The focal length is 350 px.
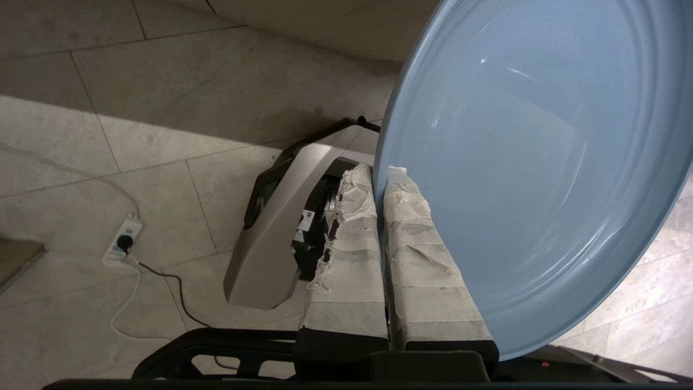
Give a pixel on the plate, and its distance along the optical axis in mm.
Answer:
(530, 162), 162 mm

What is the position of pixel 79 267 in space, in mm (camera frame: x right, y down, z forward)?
(-824, 207, 1070)

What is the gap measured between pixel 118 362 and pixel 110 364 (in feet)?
0.08

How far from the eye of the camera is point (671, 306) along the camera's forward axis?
6.499 feet

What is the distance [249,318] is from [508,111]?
129.8 centimetres

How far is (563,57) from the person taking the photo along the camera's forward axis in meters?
0.15

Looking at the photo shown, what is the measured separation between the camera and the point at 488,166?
0.514 feet

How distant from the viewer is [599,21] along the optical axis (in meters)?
0.14

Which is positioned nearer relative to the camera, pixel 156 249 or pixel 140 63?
pixel 140 63

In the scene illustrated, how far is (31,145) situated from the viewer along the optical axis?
92.5 centimetres

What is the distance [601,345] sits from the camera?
195.4 centimetres

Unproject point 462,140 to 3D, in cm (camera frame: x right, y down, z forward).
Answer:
(4.8, -2.5, 14.8)

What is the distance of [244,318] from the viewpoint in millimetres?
1276

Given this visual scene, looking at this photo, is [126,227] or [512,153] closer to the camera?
[512,153]

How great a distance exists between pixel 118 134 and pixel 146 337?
0.70 m

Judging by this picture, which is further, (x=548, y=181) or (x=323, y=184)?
(x=323, y=184)

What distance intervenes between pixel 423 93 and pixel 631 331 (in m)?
2.54

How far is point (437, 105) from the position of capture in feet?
0.45
